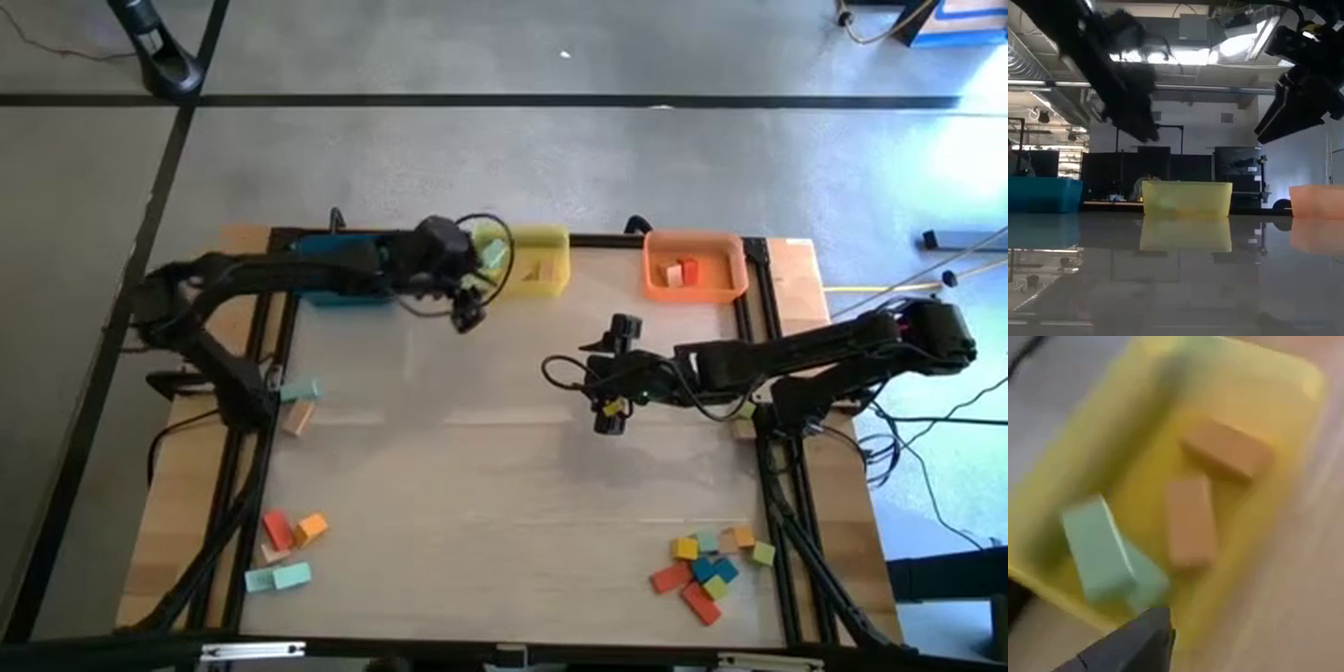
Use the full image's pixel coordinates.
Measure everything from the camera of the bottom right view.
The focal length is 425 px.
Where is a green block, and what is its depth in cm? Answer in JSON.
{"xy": [1102, 553], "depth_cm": 18.6}
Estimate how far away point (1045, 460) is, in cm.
23.2
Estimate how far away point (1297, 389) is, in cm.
24.7
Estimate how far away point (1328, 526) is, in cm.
26.5
